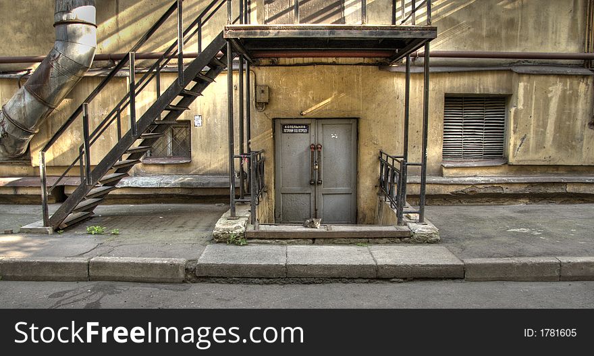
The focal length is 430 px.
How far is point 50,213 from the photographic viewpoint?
8.27 meters

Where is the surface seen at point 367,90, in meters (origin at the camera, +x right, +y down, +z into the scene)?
(1.44, -1.80, 8.88)

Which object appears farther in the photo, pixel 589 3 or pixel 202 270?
pixel 589 3

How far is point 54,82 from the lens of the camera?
8.28 m

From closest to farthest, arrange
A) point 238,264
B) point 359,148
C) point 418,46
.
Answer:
point 238,264 → point 418,46 → point 359,148

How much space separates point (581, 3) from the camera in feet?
29.8

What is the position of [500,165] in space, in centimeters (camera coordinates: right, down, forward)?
(435, -26, 927)

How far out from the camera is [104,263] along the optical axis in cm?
570

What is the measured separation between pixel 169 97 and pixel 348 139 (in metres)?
3.78

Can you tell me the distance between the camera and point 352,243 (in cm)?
659

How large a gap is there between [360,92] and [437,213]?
288 cm

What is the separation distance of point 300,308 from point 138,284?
2.22 m

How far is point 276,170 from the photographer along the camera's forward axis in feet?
29.7

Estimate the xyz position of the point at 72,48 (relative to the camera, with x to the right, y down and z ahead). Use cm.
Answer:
(-417, -240, 805)

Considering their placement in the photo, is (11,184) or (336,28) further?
(11,184)

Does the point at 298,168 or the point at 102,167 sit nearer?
the point at 102,167

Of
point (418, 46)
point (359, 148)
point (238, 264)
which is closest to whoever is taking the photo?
point (238, 264)

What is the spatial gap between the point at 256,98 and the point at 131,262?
14.2 ft

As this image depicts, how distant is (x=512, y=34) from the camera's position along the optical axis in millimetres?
9023

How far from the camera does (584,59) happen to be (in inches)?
358

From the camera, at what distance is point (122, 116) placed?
918 cm

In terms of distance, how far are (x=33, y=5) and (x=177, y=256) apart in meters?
6.97

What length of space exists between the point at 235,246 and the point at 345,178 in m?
3.48
